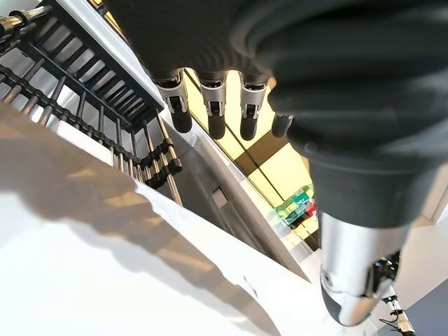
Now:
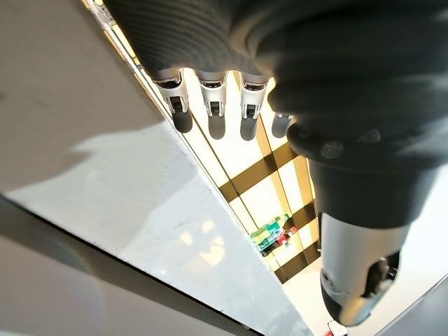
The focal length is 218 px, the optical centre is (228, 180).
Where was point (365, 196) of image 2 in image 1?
on the gripper
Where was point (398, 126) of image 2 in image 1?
on the gripper
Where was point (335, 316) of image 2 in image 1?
on the gripper
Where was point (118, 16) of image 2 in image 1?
on the gripper
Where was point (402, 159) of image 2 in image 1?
on the gripper
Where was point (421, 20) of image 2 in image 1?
on the gripper
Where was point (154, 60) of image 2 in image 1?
on the gripper
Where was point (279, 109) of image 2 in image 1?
on the gripper
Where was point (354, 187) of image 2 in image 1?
on the gripper
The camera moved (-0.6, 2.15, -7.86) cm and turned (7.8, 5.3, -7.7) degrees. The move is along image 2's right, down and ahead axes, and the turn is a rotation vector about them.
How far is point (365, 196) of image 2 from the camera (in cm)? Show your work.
Match in image 1: it moves with the camera, so can't triangulate
Estimated depth: about 7.8 cm
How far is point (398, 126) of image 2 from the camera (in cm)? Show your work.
Match in image 1: it moves with the camera, so can't triangulate
Estimated depth: about 6.0 cm
